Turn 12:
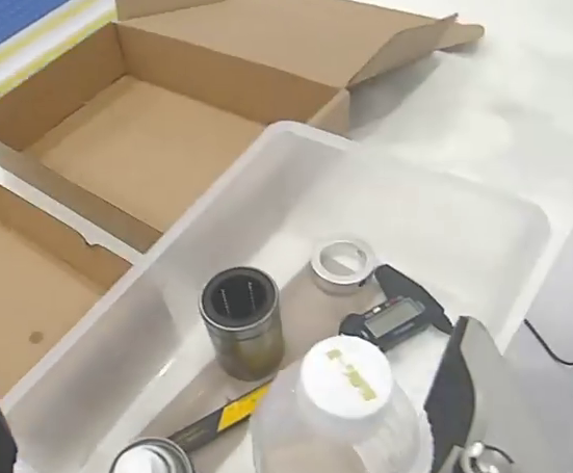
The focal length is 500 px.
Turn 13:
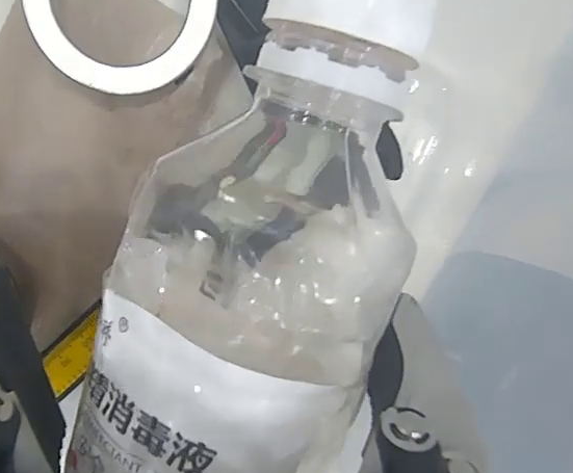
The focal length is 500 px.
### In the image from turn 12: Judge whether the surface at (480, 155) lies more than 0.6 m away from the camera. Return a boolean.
false

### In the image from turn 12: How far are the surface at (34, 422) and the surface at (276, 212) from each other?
Roughly 0.256 m.

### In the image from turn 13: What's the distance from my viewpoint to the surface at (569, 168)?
It's roughly 0.181 m from the lens.

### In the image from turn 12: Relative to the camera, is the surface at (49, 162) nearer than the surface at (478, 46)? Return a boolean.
true

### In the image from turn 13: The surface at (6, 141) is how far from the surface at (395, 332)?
My estimate is 0.122 m.

